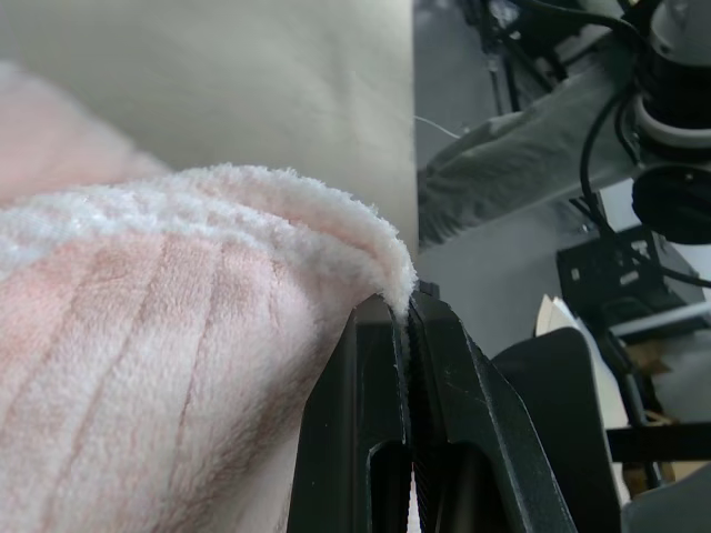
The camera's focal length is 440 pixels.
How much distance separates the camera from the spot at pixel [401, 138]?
Roughly 25.7 cm.

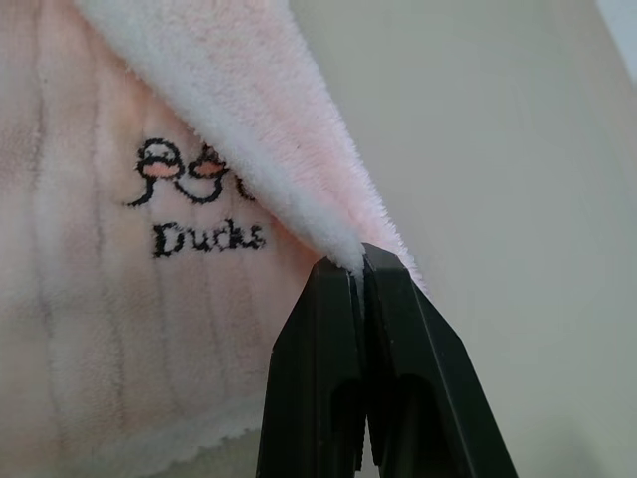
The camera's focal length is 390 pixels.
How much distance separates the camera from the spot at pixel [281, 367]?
Roughly 6.3 cm.

